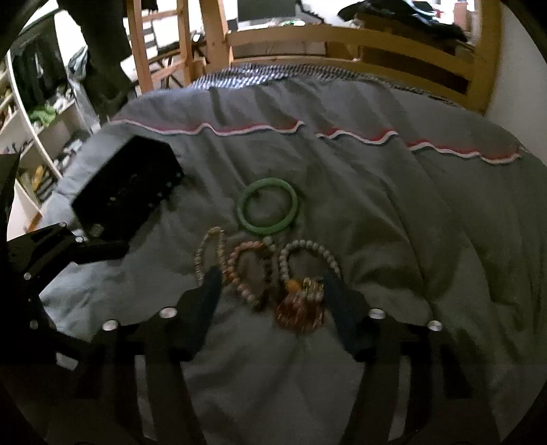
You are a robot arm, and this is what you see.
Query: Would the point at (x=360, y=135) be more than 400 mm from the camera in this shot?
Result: No.
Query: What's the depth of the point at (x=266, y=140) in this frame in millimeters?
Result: Approx. 308 mm.
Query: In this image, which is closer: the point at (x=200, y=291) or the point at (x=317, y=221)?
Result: The point at (x=200, y=291).
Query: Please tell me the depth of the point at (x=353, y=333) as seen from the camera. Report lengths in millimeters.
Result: Approx. 71 mm.
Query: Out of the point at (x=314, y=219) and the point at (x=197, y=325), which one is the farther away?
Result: The point at (x=314, y=219).
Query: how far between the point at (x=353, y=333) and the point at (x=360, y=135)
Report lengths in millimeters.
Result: Approx. 305 mm.
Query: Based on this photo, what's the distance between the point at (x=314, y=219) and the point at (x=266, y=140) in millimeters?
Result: Approx. 155 mm.
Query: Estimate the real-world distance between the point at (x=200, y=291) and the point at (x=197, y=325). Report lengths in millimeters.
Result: Approx. 21 mm.
